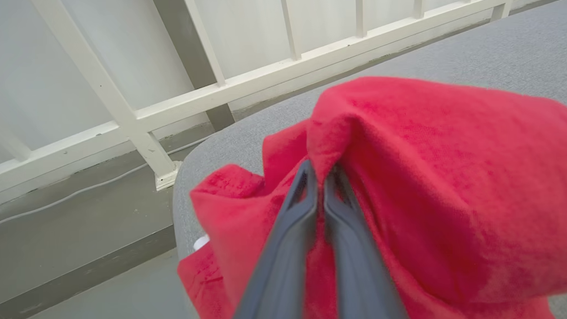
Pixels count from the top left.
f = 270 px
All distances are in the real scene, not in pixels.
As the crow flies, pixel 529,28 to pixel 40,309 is one hundred four centimetres.
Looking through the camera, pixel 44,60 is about sixty-seven centimetres away.
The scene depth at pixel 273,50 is eighty-five centimetres.
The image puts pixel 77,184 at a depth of seventy-nine centimetres.
